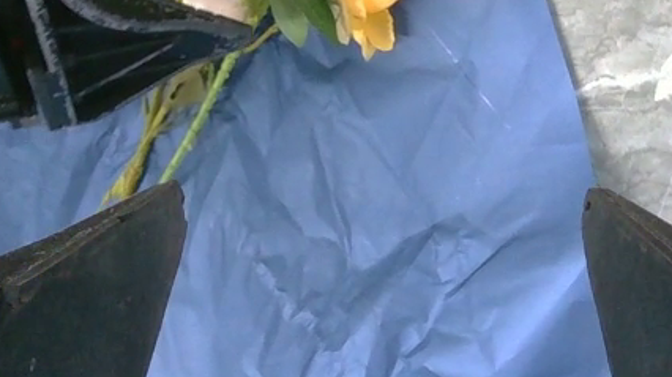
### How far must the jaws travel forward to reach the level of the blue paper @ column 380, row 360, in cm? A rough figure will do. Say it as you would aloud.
four centimetres

